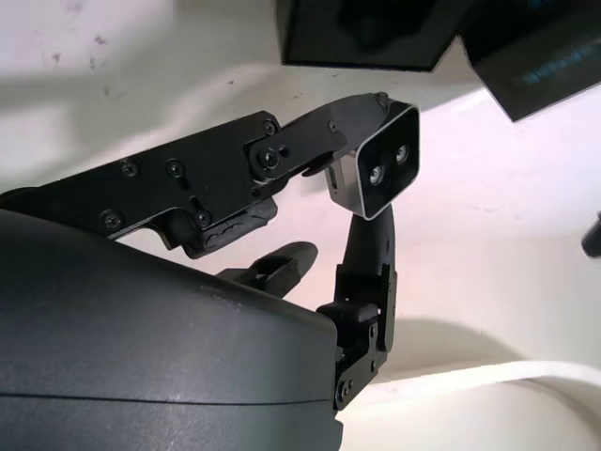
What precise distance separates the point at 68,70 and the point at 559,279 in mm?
1182

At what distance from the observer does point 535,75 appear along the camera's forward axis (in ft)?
0.713

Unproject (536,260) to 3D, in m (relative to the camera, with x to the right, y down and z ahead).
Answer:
(0.638, 0.096, 1.023)

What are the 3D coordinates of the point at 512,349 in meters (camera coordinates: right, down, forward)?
(0.554, 0.332, 0.993)

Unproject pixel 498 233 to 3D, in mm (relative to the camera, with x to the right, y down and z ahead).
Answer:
(389, 14, 751)

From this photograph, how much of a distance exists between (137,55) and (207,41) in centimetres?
4.3

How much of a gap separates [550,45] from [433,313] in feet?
3.038

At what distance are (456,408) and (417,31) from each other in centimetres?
93.4

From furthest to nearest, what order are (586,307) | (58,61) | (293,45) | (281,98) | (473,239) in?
(586,307) → (473,239) → (281,98) → (58,61) → (293,45)

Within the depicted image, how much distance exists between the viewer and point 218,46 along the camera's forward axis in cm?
21.9

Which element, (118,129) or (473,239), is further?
(473,239)

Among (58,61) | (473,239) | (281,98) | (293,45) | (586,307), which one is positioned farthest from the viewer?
(586,307)

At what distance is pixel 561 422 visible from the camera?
0.885 m

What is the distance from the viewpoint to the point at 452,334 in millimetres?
1018

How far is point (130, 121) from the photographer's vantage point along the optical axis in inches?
10.79

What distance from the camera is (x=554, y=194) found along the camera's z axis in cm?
56.3

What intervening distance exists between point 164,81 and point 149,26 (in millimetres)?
43

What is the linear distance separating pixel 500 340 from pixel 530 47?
991 millimetres

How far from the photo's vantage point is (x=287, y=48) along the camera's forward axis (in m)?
0.176

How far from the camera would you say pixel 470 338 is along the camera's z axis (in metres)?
1.011

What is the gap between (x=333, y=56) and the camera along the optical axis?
18.4cm

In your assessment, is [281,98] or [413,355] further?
[413,355]

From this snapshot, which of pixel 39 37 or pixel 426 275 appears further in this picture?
pixel 426 275
